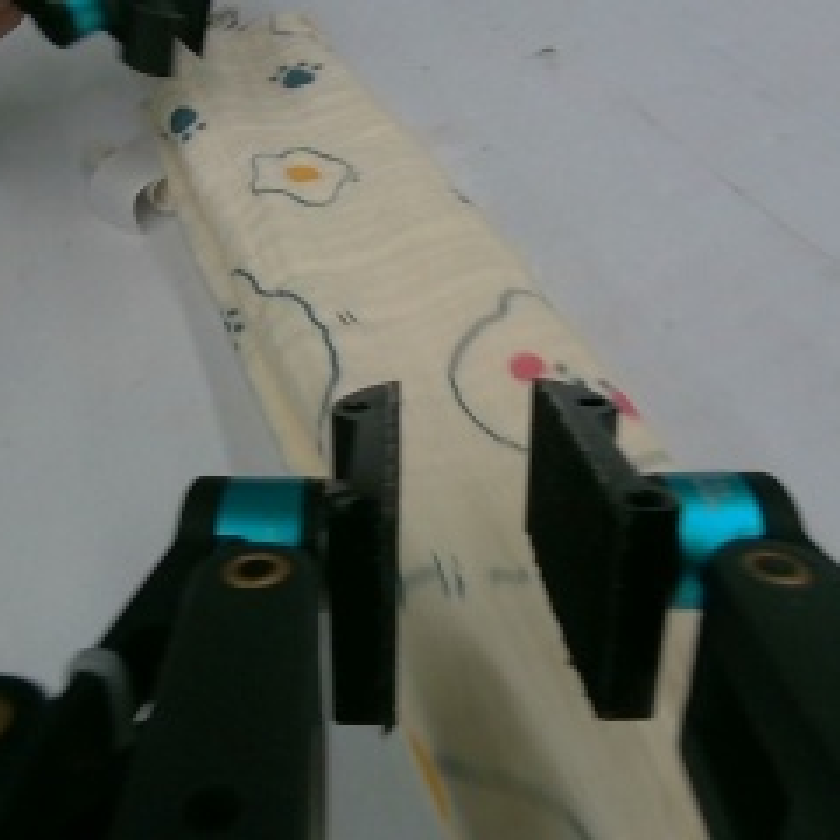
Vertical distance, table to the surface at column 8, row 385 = 0.00 m
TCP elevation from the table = 0.06 m
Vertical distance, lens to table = 0.16 m
